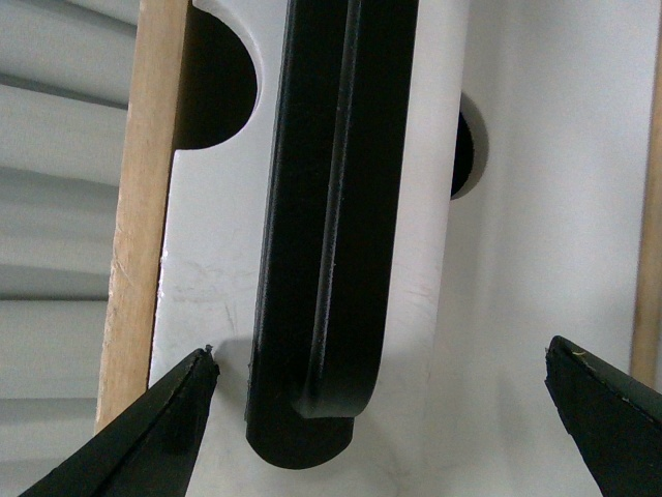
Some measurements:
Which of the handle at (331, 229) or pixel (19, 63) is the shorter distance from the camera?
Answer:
handle at (331, 229)
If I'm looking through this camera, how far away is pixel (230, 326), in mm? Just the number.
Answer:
108
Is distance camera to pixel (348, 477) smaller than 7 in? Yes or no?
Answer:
yes
